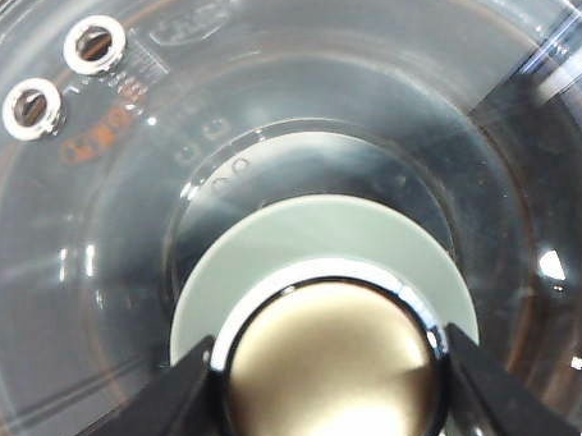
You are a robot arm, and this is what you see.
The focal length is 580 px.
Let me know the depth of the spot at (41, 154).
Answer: Roughly 0.186m.
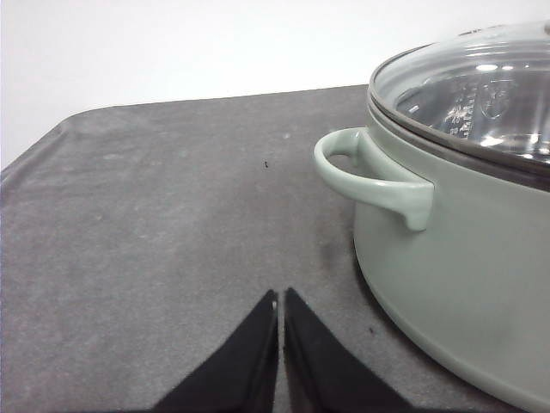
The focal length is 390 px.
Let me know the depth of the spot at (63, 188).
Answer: Roughly 0.462m.
